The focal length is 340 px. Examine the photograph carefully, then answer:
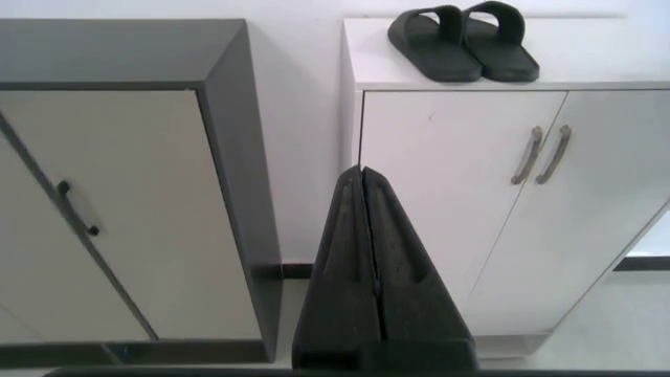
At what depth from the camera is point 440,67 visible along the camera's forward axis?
0.349 m

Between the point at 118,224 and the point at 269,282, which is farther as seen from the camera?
the point at 269,282

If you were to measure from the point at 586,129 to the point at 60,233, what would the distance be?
0.699 metres

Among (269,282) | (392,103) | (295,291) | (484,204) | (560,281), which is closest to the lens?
(392,103)

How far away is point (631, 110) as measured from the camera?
1.236 feet

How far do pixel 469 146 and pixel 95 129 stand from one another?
0.422 meters

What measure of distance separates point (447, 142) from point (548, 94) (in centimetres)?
11.3

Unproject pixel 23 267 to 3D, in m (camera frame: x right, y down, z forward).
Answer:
(-0.490, 0.117, 0.542)

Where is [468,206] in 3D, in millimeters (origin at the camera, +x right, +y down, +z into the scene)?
(184, 18, 465)

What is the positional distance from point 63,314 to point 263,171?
0.453 metres

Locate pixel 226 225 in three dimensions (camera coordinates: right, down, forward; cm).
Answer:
(-14.6, 4.4, 47.4)

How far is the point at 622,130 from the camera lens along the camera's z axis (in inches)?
15.46

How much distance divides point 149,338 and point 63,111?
1.681ft

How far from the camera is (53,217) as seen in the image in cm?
46.6

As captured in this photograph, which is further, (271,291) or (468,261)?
(271,291)

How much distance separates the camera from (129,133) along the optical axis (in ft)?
1.246

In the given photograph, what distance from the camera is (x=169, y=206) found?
451mm

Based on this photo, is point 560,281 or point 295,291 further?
point 295,291

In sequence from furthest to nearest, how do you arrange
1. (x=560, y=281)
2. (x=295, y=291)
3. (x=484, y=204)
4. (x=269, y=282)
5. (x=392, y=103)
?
1. (x=295, y=291)
2. (x=269, y=282)
3. (x=560, y=281)
4. (x=484, y=204)
5. (x=392, y=103)

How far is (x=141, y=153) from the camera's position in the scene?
396 millimetres

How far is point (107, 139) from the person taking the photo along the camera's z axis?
386 millimetres

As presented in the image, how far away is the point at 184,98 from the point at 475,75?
0.980 ft

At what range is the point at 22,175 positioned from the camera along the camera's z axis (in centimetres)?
42.0
